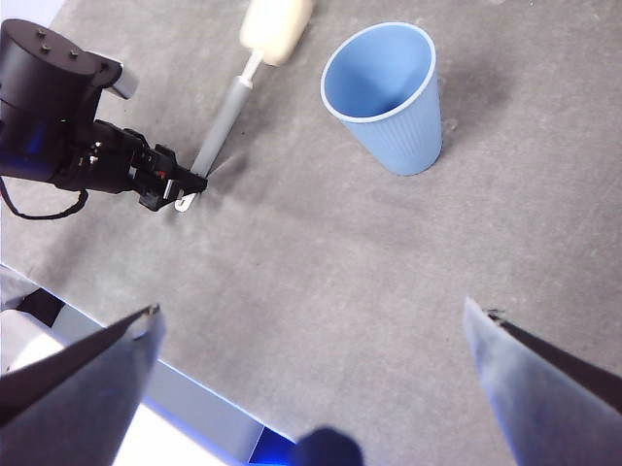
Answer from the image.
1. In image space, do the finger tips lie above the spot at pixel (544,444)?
Yes.
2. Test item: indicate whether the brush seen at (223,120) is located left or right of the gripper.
That's left.
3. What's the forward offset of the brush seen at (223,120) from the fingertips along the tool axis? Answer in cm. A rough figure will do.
38 cm in the pointing direction.
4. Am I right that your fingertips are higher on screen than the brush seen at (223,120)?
No.
